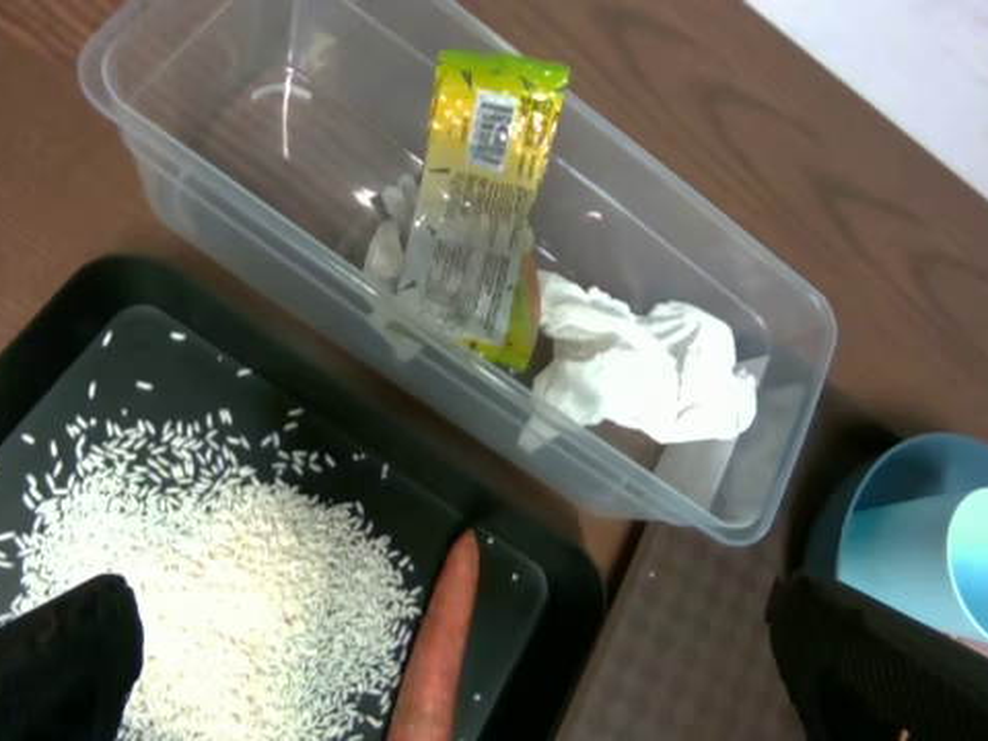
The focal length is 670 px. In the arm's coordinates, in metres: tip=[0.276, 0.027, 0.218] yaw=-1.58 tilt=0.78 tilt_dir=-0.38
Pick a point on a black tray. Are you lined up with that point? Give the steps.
Black tray: at (128, 297)
Where the gripper would land, going straight down: (279, 564)
Offset right in the image ≈ -0.075 m
Offset up in the image ≈ 0.114 m
Image right, in the arm's axes = (cos(yaw), sin(yaw)) = (cos(-1.58), sin(-1.58)) = (-0.009, -1.000)
Image up, in the arm's axes = (-sin(yaw), cos(yaw)) = (1.000, -0.009)
Move = offset right × image right + offset up × image up = -0.075 × (-0.009, -1.000) + 0.114 × (1.000, -0.009) = (0.115, 0.074) m
New position = tip + move = (0.276, 0.027) + (0.115, 0.074) = (0.391, 0.101) m
Length of the move = √(0.115² + 0.074²) = 0.137 m
Lined up (within 0.02 m)? 0.137 ≥ 0.02, so no
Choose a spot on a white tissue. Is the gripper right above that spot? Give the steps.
White tissue: at (641, 371)
Where the gripper would land, going straight down: (279, 564)
Offset right in the image ≈ 0.156 m
Offset up in the image ≈ 0.090 m
Image right, in the arm's axes = (cos(yaw), sin(yaw)) = (cos(-1.58), sin(-1.58)) = (-0.009, -1.000)
Image up, in the arm's axes = (-sin(yaw), cos(yaw)) = (1.000, -0.009)
Move = offset right × image right + offset up × image up = 0.156 × (-0.009, -1.000) + 0.090 × (1.000, -0.009) = (0.089, -0.157) m
New position = tip + move = (0.276, 0.027) + (0.089, -0.157) = (0.365, -0.130) m
Length of the move = √(0.089² + (-0.157)²) = 0.180 m
Lined up (within 0.02 m)? 0.180 ≥ 0.02, so no
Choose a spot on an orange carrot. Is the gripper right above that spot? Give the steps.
Orange carrot: at (427, 707)
Where the gripper would land, going straight down: (279, 564)
Offset right in the image ≈ 0.064 m
Offset up in the image ≈ -0.058 m
Image right, in the arm's axes = (cos(yaw), sin(yaw)) = (cos(-1.58), sin(-1.58)) = (-0.009, -1.000)
Image up, in the arm's axes = (-sin(yaw), cos(yaw)) = (1.000, -0.009)
Move = offset right × image right + offset up × image up = 0.064 × (-0.009, -1.000) + (-0.058) × (1.000, -0.009) = (-0.059, -0.063) m
New position = tip + move = (0.276, 0.027) + (-0.059, -0.063) = (0.217, -0.036) m
Length of the move = √((-0.059)² + (-0.063)²) = 0.086 m
Lined up (within 0.02 m)? 0.086 ≥ 0.02, so no
